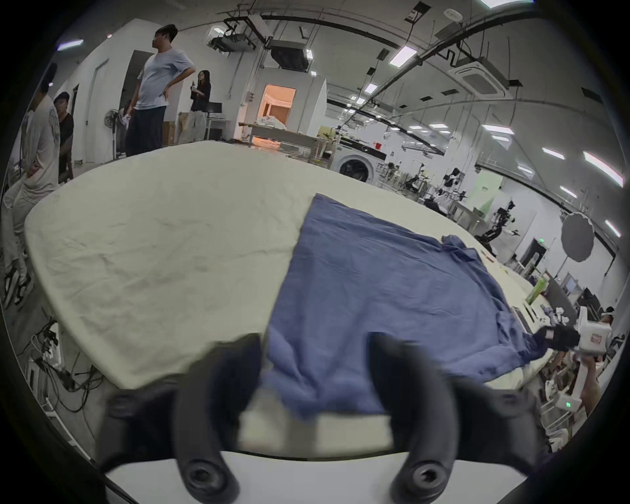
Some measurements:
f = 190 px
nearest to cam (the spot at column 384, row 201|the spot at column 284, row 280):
The spot at column 284, row 280
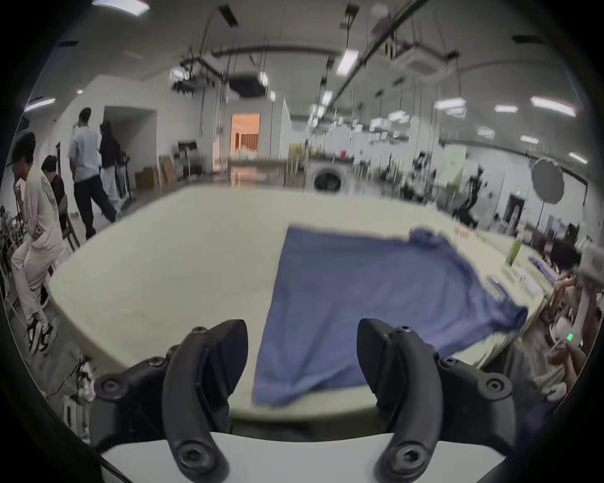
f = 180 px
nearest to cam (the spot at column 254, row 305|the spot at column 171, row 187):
The spot at column 254, row 305
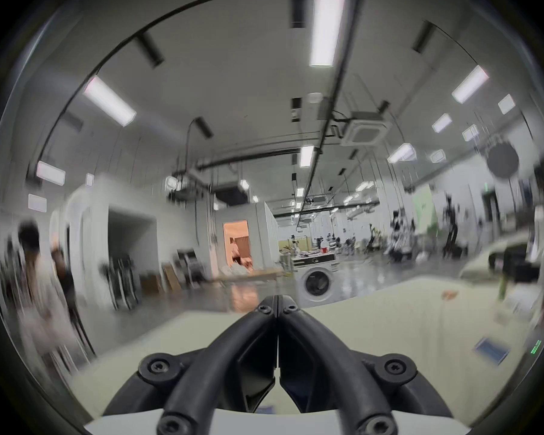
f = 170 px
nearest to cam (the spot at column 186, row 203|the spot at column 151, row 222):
The spot at column 151, row 222
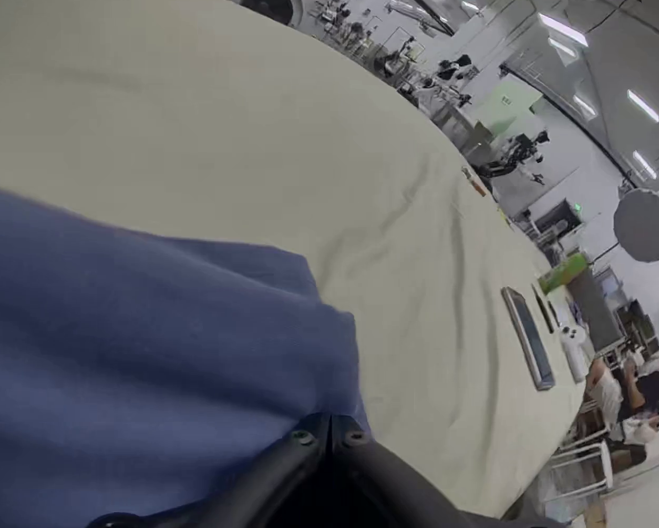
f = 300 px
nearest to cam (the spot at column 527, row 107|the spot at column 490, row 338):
The spot at column 490, row 338
